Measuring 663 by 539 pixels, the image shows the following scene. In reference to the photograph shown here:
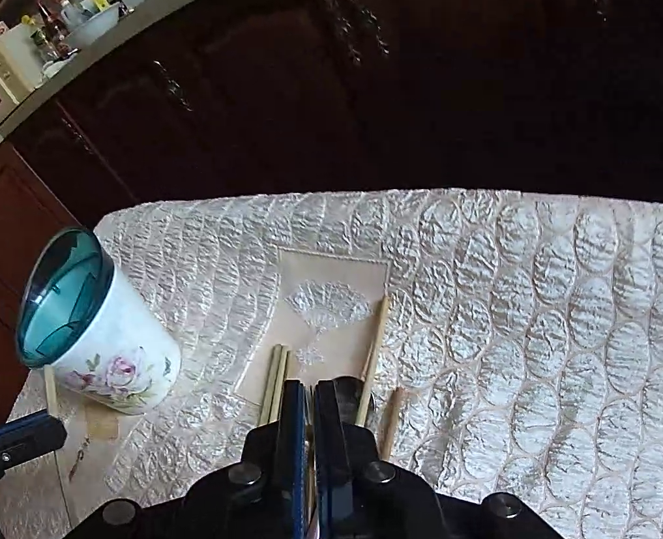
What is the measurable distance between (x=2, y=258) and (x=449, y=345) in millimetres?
1380

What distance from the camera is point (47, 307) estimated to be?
30.5 cm

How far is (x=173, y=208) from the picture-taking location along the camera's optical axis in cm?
42.5

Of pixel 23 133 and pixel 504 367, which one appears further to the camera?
pixel 23 133

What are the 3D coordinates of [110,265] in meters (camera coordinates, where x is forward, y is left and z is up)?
(0.278, 0.170, 0.005)

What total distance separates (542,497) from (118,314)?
1.023 ft

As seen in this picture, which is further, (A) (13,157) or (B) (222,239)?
(A) (13,157)

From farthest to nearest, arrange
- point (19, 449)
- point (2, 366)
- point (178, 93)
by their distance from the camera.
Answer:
point (2, 366)
point (178, 93)
point (19, 449)

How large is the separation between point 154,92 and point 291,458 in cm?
91.9

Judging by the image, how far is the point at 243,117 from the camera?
807 mm

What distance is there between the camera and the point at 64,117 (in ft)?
2.89

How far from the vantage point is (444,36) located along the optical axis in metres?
0.57

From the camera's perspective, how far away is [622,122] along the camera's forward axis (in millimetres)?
562

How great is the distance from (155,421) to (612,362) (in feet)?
1.17

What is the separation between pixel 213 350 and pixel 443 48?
59.3 centimetres

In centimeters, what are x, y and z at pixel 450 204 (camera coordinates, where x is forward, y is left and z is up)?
(27.7, -8.5, 4.7)

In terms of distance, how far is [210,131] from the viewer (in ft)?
2.80

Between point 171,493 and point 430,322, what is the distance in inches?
9.17

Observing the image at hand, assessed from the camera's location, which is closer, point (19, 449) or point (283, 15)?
point (19, 449)

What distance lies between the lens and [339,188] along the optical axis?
2.975 feet

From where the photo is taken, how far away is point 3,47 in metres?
0.90

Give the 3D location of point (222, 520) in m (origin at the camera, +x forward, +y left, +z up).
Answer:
(0.060, 0.019, -0.045)

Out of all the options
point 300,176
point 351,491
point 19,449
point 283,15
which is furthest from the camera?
point 300,176
